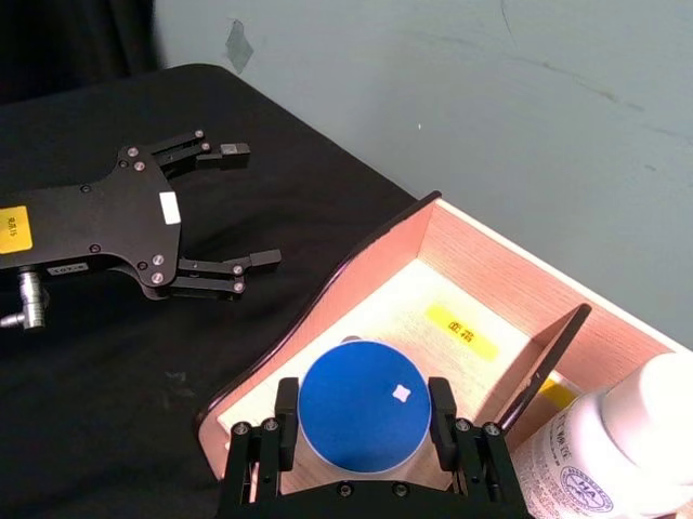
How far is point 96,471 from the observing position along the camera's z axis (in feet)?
0.87

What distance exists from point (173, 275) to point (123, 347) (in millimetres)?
141

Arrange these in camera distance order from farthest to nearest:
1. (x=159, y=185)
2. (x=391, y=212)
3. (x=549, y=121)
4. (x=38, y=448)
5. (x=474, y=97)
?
(x=391, y=212) → (x=474, y=97) → (x=549, y=121) → (x=38, y=448) → (x=159, y=185)

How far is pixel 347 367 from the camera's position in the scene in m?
0.16

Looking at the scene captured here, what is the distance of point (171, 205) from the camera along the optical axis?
240 millimetres

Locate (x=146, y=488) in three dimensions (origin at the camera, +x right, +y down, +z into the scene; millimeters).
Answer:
(-122, 142, 262)

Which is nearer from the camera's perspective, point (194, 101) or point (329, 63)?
point (329, 63)

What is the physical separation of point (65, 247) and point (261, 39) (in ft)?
1.53

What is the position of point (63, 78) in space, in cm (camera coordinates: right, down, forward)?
(-51.9, -33.6, 78.0)

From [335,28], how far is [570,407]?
1.473 feet

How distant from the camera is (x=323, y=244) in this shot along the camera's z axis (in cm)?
42.7

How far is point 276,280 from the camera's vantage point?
388 millimetres

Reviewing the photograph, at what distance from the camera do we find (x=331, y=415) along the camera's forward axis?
15.1cm

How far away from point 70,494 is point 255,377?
0.15 metres

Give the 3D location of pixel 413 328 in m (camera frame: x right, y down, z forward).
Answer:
(0.043, 0.043, 0.265)

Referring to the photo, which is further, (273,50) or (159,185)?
(273,50)

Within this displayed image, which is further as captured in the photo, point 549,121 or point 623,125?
point 549,121

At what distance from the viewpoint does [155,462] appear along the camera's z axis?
0.894 ft

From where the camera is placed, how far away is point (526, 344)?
26.5 centimetres

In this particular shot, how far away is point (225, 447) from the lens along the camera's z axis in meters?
0.24

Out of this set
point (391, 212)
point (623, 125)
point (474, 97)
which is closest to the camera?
point (623, 125)

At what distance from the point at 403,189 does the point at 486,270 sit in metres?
0.26

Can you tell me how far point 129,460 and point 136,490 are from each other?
0.02 meters
